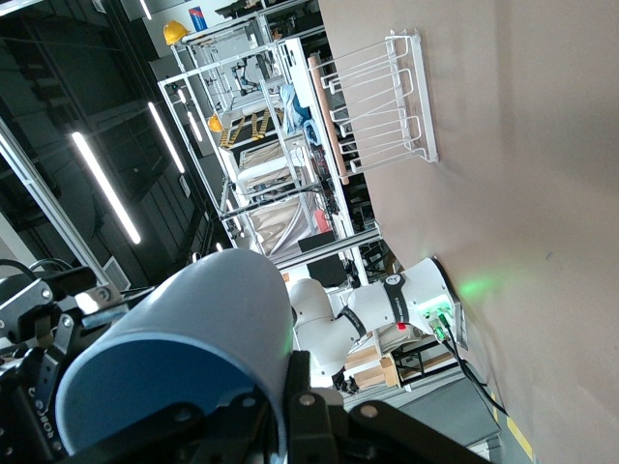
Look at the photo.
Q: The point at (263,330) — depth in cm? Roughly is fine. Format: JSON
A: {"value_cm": 13}
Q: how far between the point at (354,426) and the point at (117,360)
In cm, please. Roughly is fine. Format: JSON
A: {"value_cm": 10}
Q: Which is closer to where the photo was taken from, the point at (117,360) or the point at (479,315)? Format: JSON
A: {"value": "point at (117,360)"}
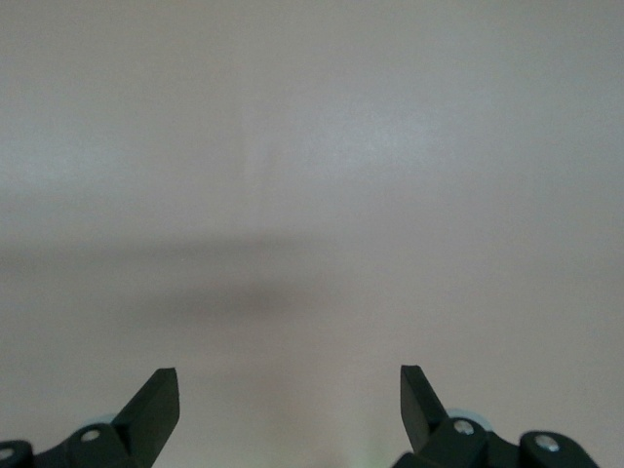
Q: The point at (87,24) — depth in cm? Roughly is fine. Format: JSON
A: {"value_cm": 56}
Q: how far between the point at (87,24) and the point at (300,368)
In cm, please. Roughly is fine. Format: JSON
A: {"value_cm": 64}
